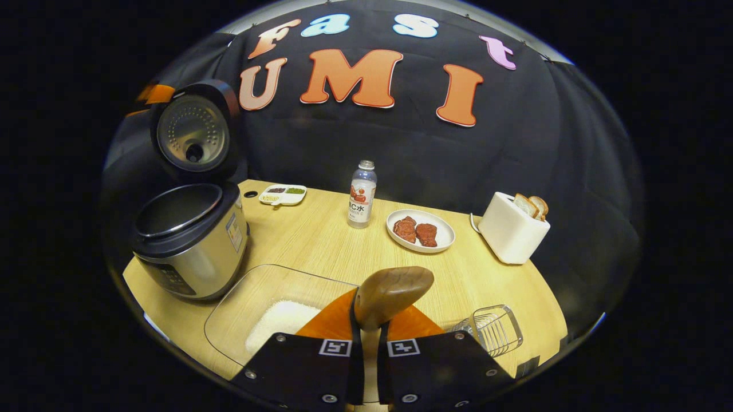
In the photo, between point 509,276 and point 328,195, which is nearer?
point 509,276

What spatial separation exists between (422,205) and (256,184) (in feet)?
2.477

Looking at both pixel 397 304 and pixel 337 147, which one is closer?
pixel 397 304

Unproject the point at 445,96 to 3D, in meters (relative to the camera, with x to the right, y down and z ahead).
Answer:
(0.291, -0.482, 0.520)

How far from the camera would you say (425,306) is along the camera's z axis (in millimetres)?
279

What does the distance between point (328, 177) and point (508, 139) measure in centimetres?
81.4

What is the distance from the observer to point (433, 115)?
0.569 meters

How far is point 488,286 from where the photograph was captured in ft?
1.058

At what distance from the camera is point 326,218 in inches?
21.07

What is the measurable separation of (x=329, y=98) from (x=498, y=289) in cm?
86.4

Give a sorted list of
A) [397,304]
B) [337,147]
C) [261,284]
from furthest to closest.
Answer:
1. [337,147]
2. [261,284]
3. [397,304]

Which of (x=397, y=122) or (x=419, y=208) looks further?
(x=419, y=208)

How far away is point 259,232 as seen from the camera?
0.419 m

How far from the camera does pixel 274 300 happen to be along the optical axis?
0.233 m

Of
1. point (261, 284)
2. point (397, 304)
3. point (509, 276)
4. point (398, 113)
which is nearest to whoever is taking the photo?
point (397, 304)

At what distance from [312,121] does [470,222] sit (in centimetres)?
76.7

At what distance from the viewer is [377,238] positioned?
472 millimetres

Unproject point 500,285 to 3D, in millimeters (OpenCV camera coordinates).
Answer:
(320, 209, 320)

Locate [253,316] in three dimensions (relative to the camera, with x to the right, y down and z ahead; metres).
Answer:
(-0.172, 0.184, 0.190)

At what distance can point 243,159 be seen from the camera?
724mm

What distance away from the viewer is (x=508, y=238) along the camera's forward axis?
38.8cm

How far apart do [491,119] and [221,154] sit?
870mm

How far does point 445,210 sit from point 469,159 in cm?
26.3
